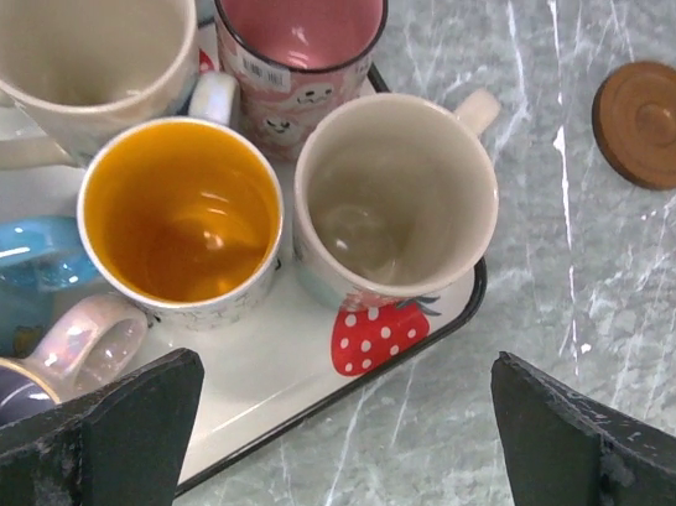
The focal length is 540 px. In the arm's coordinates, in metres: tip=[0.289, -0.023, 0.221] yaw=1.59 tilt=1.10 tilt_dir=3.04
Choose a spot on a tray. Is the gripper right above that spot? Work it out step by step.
Tray: pixel (276, 379)
Going straight down, the gripper lands at: (286, 385)
Gap right in the image: about -0.007 m
Gap up in the image: about 0.004 m
Image right, in the arm's axes = (cos(yaw), sin(yaw)) = (cos(1.59), sin(1.59)) = (-0.019, 1.000)
Image up, in the arm's axes = (-sin(yaw), cos(yaw)) = (-1.000, -0.019)
Move = gap right * image right + gap up * image up = -0.007 * (-0.019, 1.000) + 0.004 * (-1.000, -0.019) = (-0.004, -0.007) m
Goal = tip + move = (0.289, -0.023) + (-0.004, -0.007) = (0.285, -0.030) m
Distance to move = sqrt((-0.004)^2 + (-0.007)^2) = 0.008 m
Lined up (within 0.02 m)? 0.008 < 0.02, so yes
